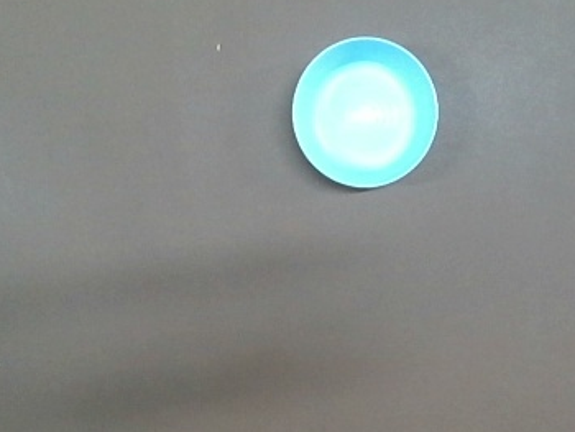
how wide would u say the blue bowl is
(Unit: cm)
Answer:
12.2 centimetres
